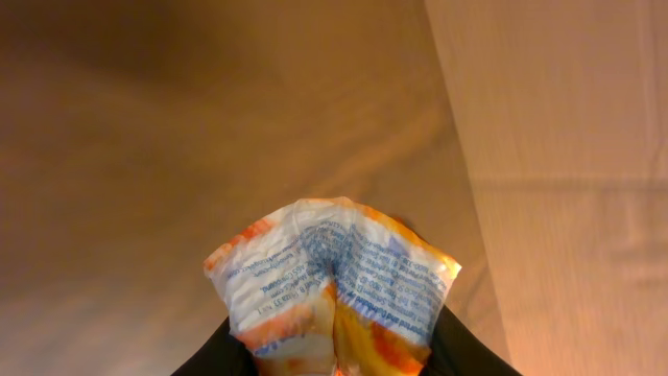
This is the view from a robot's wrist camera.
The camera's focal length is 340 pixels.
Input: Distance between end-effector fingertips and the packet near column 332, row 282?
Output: About 2.8cm.
